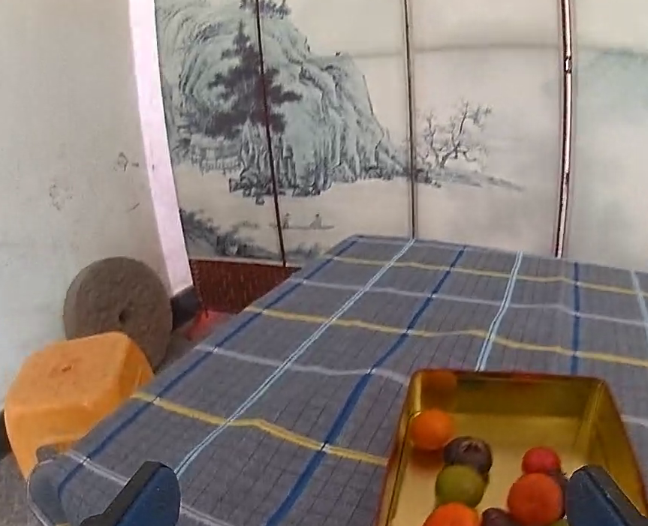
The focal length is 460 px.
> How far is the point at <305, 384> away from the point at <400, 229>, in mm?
approximately 1041mm
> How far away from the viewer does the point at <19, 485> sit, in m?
approximately 1.116m
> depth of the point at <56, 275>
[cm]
approximately 146.5cm
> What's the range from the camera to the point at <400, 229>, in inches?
approximately 56.7in
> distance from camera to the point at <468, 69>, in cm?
approximately 110.1cm
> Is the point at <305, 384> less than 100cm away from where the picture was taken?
yes
